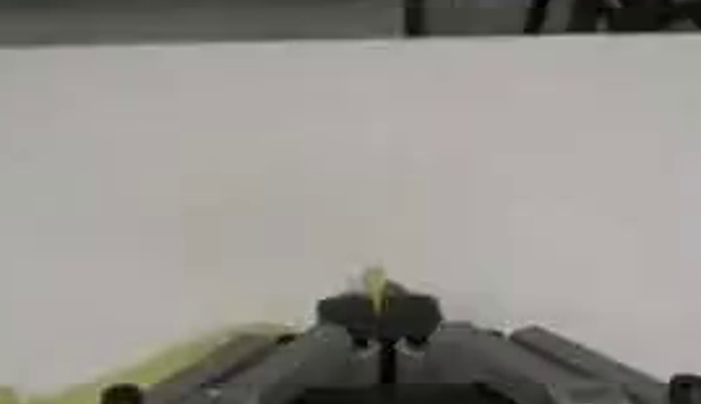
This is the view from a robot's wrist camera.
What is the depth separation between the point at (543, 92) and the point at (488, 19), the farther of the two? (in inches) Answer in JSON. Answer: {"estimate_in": 39.5}
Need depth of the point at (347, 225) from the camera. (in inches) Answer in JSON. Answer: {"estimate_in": 10.5}
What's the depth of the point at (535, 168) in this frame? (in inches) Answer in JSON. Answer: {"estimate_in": 11.0}
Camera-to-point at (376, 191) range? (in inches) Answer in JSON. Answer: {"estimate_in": 10.9}
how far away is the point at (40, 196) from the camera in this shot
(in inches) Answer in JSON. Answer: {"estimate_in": 11.5}
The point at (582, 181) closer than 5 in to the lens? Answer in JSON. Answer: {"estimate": false}
